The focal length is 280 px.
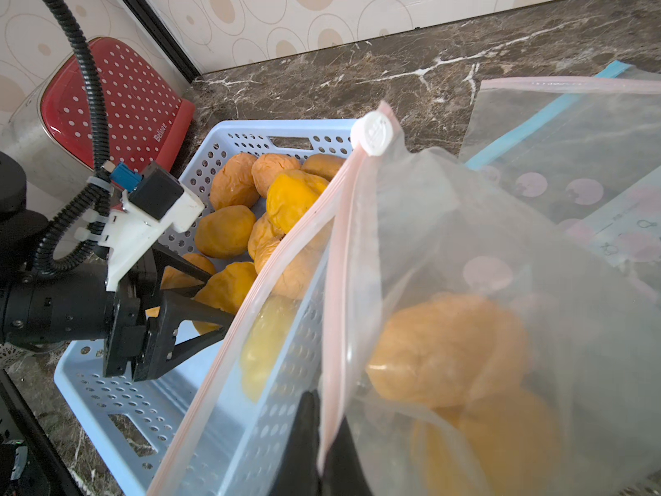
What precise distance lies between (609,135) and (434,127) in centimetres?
15.6

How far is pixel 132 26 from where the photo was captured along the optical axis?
63.3cm

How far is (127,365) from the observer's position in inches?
8.38

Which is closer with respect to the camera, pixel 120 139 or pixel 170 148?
pixel 120 139

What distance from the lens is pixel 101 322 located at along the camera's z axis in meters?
0.195

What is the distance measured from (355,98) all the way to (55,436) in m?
0.609

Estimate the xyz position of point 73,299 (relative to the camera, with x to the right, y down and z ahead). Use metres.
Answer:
(-0.178, 0.033, 0.184)

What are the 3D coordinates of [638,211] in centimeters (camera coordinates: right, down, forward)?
(24.3, -2.7, 22.8)

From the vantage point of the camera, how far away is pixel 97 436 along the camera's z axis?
0.737ft

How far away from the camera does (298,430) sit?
7.5 centimetres

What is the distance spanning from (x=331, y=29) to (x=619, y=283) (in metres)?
0.566

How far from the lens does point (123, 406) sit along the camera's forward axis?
0.270m

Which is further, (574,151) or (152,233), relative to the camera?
(574,151)

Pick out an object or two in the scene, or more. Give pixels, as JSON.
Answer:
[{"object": "clear zipper bag", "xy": [460, 224]}]

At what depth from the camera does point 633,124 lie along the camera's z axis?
0.258m

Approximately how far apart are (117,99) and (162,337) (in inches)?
17.20

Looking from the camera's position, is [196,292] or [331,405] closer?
[331,405]

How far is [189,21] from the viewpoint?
2.069 feet
